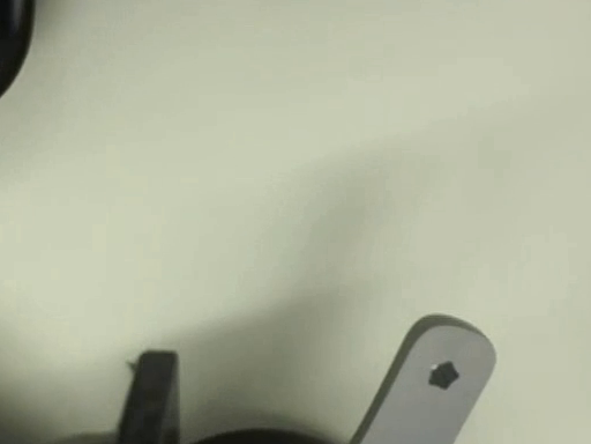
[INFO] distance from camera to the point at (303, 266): 29 centimeters
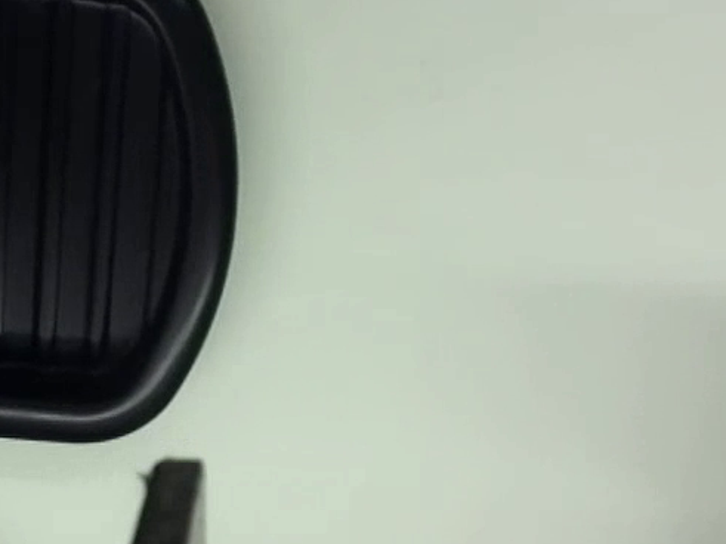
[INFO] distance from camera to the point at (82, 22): 34 centimeters
